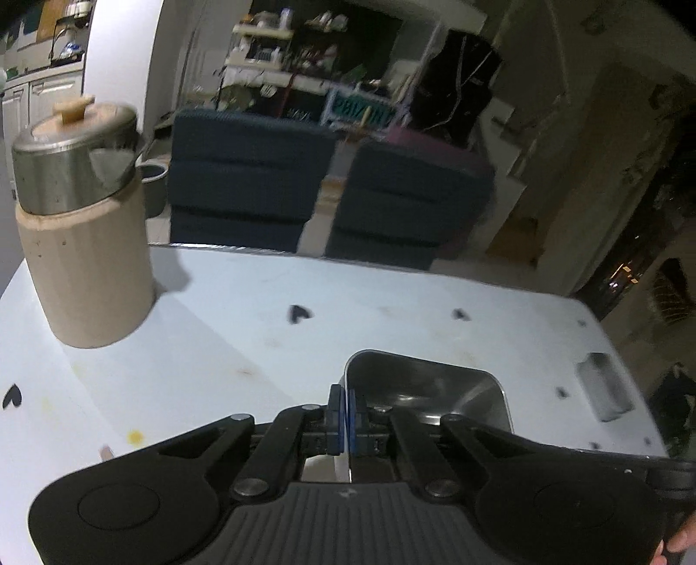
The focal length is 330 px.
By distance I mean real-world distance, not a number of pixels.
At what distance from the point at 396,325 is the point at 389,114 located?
1636mm

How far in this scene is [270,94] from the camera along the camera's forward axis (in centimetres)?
141.6

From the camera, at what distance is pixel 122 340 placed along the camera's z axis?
0.284 metres

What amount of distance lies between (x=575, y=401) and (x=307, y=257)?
0.502 m

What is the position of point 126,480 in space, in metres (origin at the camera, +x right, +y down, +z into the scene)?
(-0.048, 0.035, 0.052)

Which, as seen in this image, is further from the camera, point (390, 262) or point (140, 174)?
point (390, 262)

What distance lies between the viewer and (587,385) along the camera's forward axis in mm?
461

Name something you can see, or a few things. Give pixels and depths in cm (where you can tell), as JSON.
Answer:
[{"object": "rectangular steel tray-bowl", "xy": [426, 391]}, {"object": "steel lidded pot", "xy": [82, 226], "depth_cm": 18.1}, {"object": "white table", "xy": [304, 347], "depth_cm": 35.7}]

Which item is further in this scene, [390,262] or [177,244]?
[390,262]

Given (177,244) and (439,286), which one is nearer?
(177,244)

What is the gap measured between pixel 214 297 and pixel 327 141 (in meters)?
0.485

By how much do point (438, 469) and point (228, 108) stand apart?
6.335 feet

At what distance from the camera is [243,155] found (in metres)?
0.642

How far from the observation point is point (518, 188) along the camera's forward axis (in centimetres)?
205.2

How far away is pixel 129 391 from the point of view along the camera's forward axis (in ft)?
0.829

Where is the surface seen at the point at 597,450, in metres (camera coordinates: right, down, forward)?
(0.408, 0.216, 0.380)

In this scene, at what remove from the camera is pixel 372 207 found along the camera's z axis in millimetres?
806

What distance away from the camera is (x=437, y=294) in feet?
1.663
